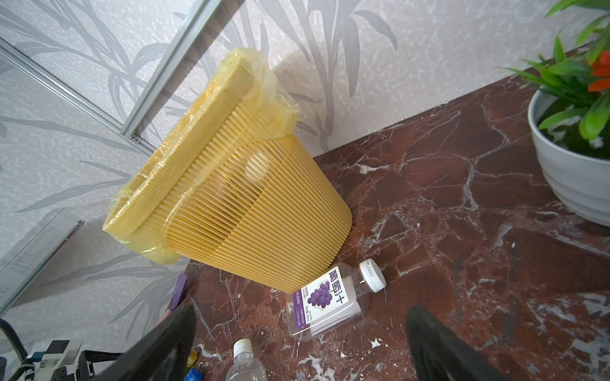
Compute the distance from the fingertips to the yellow bin at column 232, row 200. No need to be exact.
Answer: Around 17 cm
